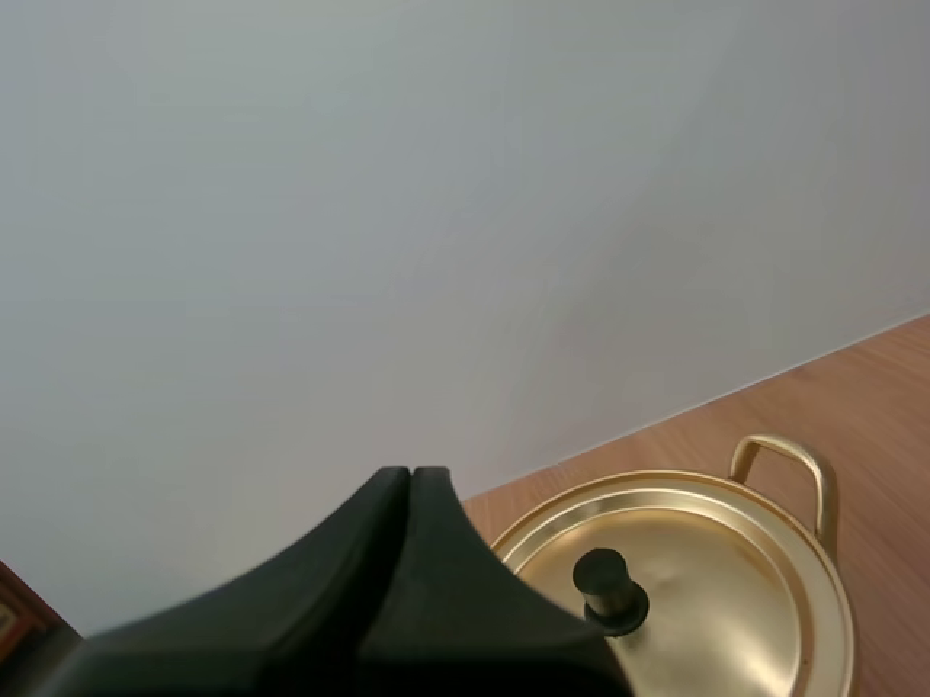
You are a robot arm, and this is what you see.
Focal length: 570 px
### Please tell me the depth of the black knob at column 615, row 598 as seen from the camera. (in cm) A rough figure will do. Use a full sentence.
The black knob at column 615, row 598 lies at roughly 22cm from the camera.

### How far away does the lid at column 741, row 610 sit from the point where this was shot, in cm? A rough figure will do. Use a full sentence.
The lid at column 741, row 610 has a depth from the camera of 22cm.

